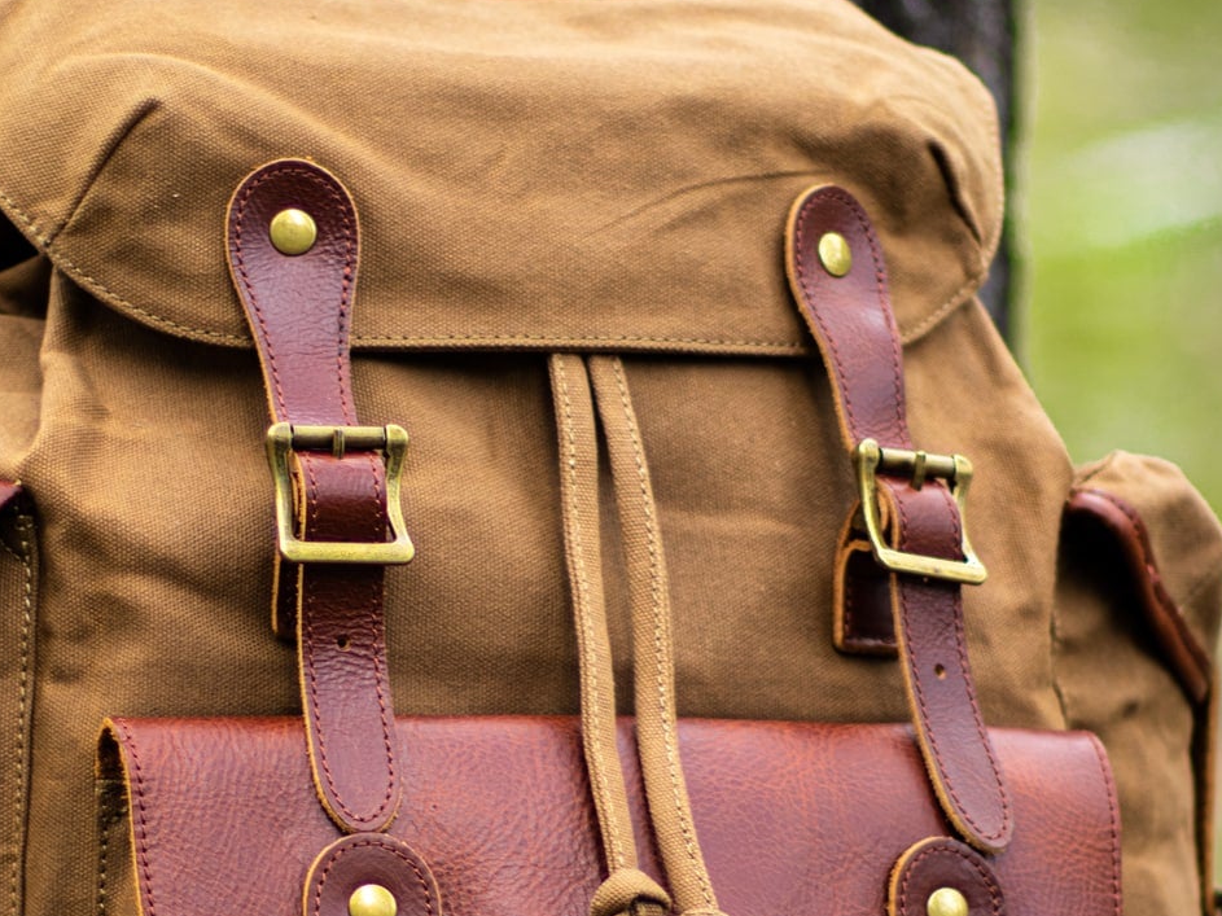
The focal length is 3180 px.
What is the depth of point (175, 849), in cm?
82.3
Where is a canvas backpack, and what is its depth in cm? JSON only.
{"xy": [428, 798], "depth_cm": 84.7}
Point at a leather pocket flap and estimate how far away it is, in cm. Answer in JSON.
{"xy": [543, 857], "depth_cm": 84.9}
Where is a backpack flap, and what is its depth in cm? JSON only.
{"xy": [459, 148], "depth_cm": 90.2}
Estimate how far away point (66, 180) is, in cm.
87.6
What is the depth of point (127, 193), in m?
0.872
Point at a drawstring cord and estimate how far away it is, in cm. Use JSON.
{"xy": [652, 693], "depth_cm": 87.9}
